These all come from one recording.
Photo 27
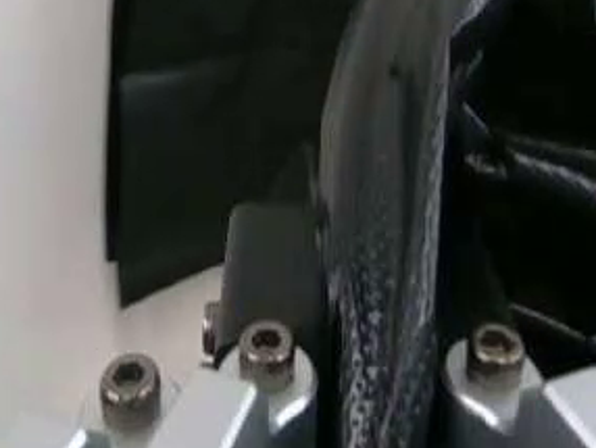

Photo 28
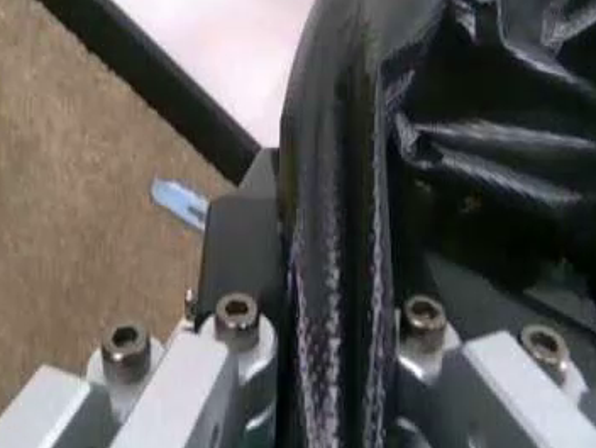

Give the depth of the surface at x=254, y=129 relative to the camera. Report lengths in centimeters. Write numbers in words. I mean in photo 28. Fifty-three centimetres
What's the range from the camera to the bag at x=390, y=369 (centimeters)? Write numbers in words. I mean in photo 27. Nine centimetres
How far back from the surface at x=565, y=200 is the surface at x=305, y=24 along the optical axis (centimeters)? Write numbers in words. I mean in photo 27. Twenty-seven centimetres
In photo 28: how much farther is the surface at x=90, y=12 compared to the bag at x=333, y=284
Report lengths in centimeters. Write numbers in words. Thirty-seven centimetres
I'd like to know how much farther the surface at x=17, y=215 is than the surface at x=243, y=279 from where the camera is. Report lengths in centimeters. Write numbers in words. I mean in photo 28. Thirty-one centimetres
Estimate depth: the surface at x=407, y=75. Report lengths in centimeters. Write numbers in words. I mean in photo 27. Eleven centimetres
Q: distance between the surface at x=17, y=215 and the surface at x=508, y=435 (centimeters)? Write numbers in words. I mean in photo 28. Forty-two centimetres
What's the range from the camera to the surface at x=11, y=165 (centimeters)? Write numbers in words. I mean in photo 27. Forty-one centimetres
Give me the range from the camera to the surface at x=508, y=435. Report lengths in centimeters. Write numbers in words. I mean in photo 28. Seven centimetres
